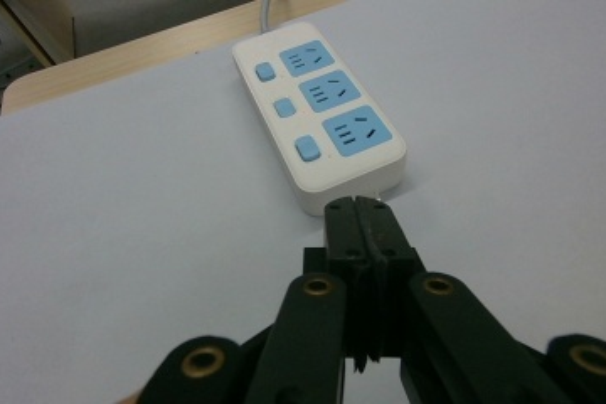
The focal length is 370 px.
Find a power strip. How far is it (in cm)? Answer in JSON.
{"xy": [339, 142], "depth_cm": 22.3}
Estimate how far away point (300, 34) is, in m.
0.290
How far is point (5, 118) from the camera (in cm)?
31.0
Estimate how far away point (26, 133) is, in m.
0.298
